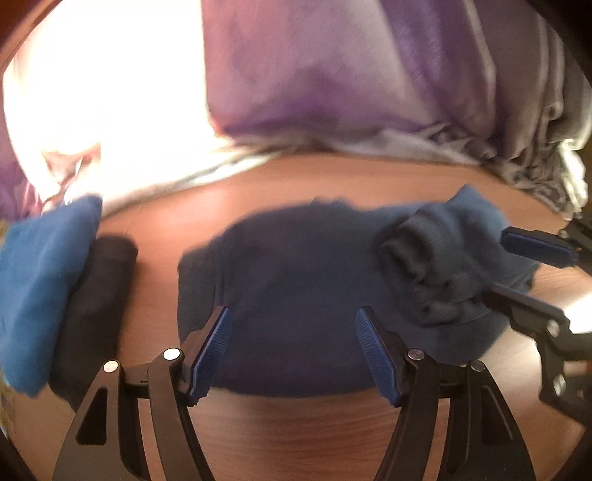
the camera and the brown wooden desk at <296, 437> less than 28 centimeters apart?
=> yes
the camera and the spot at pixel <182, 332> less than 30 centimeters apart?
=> yes
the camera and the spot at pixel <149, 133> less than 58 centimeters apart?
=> yes
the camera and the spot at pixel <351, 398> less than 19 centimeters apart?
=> yes
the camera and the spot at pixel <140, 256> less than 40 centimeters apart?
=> yes
